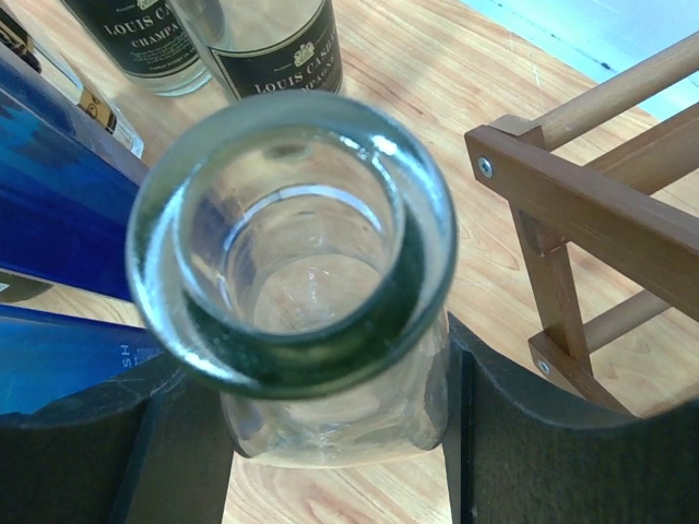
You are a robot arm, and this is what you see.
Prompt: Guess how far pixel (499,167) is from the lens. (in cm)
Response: approximately 15.0 cm

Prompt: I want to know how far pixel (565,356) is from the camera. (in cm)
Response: approximately 20.2 cm

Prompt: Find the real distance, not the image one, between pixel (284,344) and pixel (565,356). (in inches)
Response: approximately 6.7 in

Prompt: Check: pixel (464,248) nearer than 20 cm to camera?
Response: no

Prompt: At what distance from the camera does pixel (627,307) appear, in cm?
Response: approximately 20.9 cm

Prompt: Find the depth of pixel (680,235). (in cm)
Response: approximately 9.1 cm

